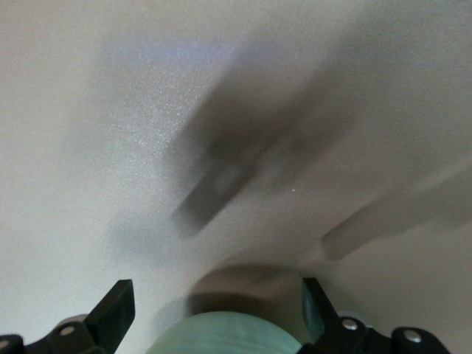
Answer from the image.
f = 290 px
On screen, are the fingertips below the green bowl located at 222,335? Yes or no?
No
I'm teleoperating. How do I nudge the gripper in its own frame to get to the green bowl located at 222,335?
Right 0.1 centimeters, down 3.9 centimeters and forward 0.7 centimeters
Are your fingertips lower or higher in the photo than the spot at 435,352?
Higher
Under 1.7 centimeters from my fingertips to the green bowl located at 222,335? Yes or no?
No
